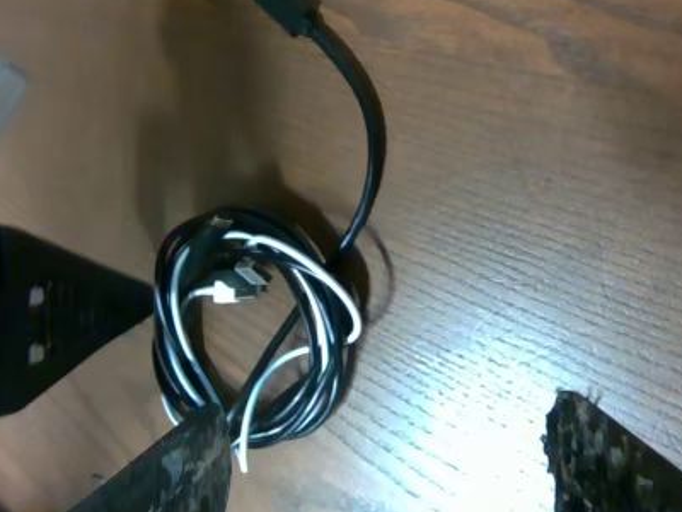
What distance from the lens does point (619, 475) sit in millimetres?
68

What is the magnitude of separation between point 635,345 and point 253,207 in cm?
17.2

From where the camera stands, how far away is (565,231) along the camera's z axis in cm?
18.9

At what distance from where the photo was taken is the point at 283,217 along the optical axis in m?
0.243

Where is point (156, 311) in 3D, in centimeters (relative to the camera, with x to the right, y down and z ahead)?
(-8.6, 2.6, 26.4)

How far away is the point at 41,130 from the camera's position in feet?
1.151

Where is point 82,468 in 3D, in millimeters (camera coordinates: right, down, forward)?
(-163, 134, 358)

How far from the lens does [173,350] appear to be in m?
0.268

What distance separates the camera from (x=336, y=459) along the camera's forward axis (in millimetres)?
251

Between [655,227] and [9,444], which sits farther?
[9,444]

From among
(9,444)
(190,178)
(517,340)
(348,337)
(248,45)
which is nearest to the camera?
(517,340)

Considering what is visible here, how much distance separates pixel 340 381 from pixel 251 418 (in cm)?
4.7

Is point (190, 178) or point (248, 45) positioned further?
point (190, 178)

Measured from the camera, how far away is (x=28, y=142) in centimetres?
36.0

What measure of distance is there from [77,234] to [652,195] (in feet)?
1.009

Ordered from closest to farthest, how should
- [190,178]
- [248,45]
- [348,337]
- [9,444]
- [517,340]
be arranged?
[517,340], [348,337], [248,45], [190,178], [9,444]

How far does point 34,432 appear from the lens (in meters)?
0.385

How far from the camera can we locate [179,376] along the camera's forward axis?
0.272m

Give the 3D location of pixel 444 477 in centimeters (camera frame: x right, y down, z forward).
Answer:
(4.2, 9.0, 22.3)

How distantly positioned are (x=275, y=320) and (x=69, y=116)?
0.186 m

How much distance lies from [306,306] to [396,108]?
89 mm

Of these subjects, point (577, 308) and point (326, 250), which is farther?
point (326, 250)

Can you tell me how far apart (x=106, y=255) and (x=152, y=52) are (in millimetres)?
117
